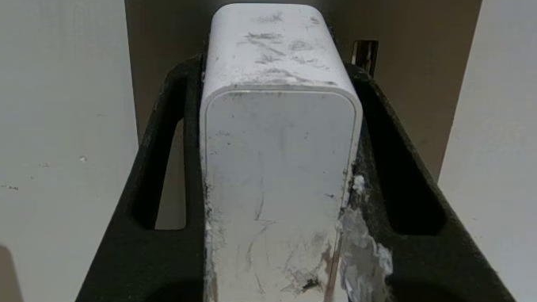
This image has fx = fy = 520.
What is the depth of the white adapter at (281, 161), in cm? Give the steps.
Actual size ≈ 3.0 cm
Endpoints: (200, 159), (355, 163)
Apparent size = √((355 − 200)² + (163 − 159)²) = 155 px
Distance = focal length × actual size ÷ apparent size = 520 × 3.0 ÷ 155 = 10.1 cm
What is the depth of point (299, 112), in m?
0.096
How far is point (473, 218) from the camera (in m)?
0.165
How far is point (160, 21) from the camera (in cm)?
13.2
